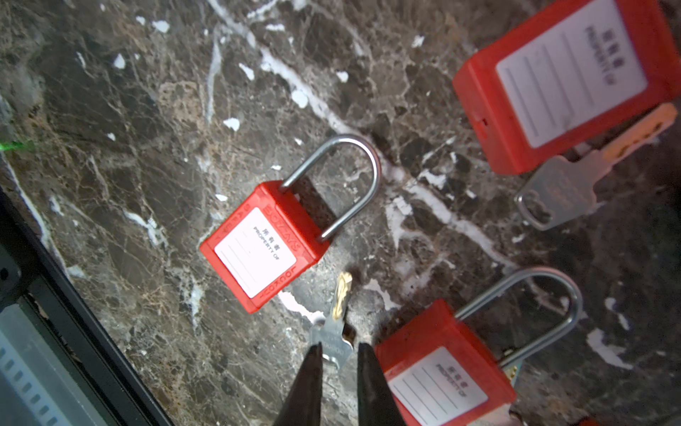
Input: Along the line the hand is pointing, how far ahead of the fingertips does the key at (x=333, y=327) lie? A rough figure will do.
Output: Looks like 0.03 m.
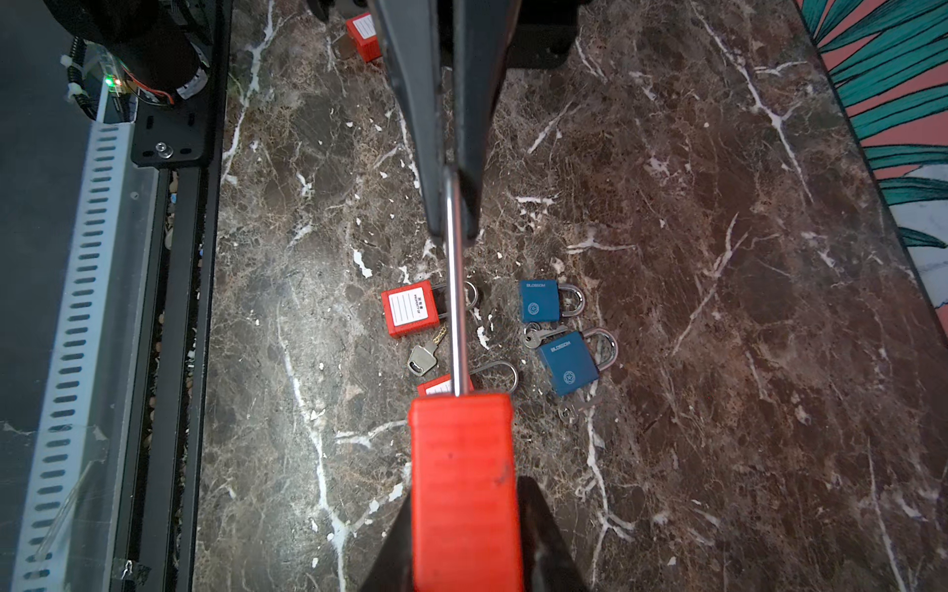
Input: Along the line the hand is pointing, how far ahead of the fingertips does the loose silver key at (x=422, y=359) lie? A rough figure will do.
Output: Looks like 0.19 m.
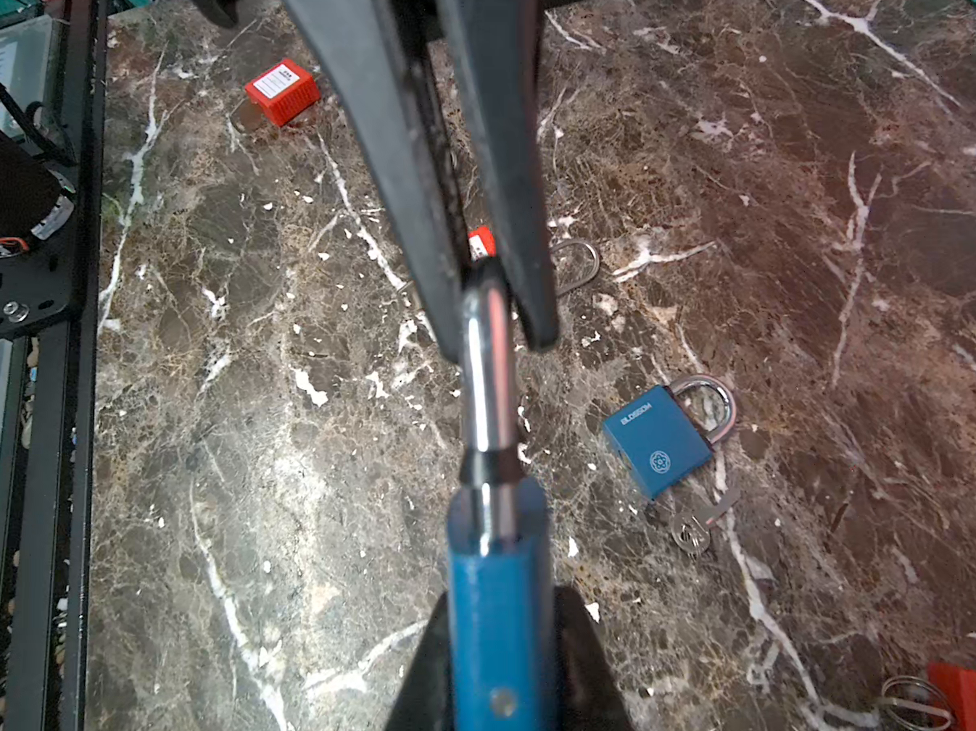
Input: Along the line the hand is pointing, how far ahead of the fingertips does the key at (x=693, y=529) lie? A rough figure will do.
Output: Looks like 0.12 m.
